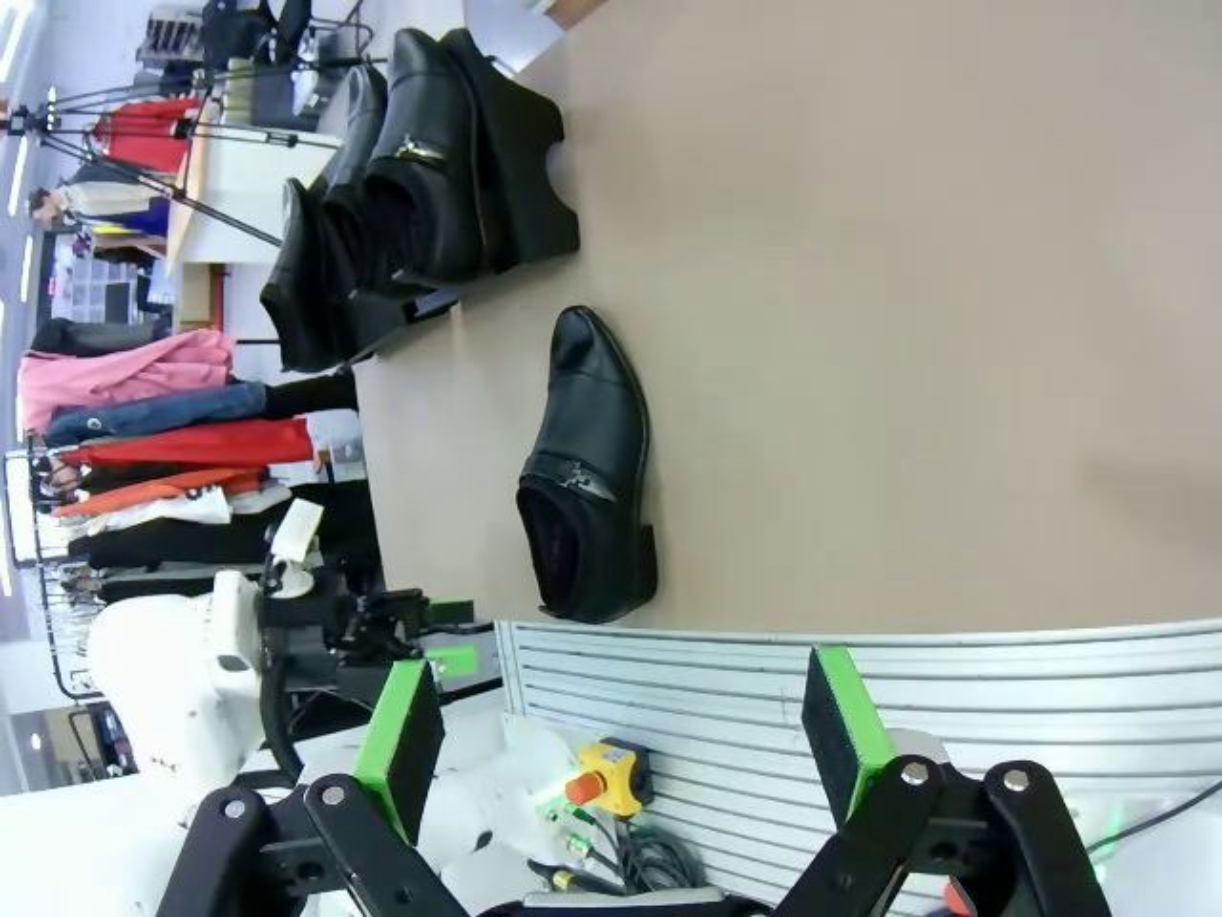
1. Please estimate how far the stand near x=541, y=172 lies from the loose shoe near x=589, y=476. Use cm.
Approximately 29.2 centimeters
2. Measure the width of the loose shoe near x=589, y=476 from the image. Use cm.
Approximately 10.2 centimeters
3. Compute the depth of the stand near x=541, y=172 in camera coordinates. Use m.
Approximately 0.607 meters
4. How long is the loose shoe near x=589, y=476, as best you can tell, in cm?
Approximately 27.1 centimeters
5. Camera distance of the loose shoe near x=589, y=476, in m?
Approximately 0.552 meters
